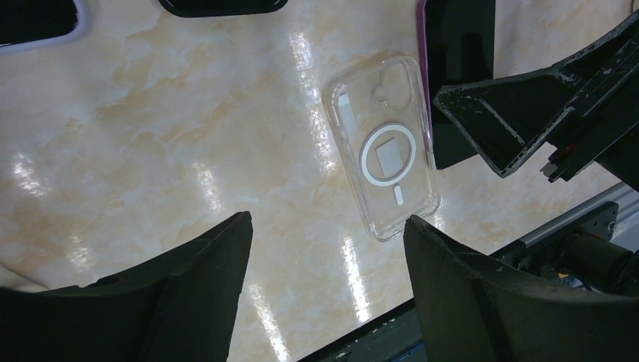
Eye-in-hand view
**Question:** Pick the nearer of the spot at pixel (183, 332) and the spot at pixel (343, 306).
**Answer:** It looks like the spot at pixel (183, 332) is nearer.

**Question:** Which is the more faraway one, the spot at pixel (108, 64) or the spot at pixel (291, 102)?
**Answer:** The more distant is the spot at pixel (291, 102).

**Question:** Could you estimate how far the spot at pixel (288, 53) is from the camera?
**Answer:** 21.7 cm from the camera.

